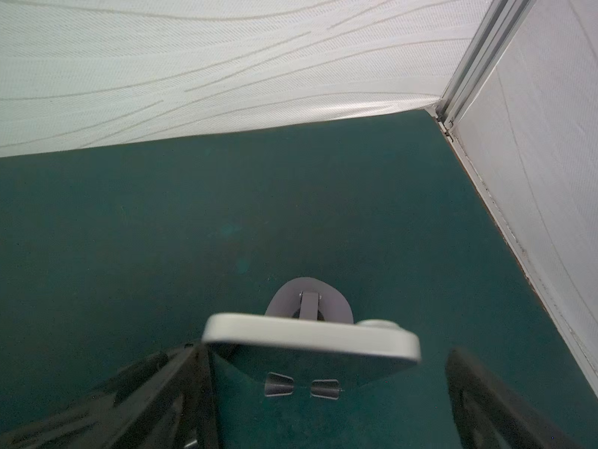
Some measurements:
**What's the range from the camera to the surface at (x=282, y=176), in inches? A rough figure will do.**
Looks like 12 in.

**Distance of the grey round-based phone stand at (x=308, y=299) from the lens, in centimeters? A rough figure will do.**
24 cm.

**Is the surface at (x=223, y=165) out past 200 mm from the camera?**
Yep.

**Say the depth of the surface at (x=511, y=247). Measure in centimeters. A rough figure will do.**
That's 27 cm.

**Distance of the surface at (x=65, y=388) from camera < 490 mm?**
Yep.

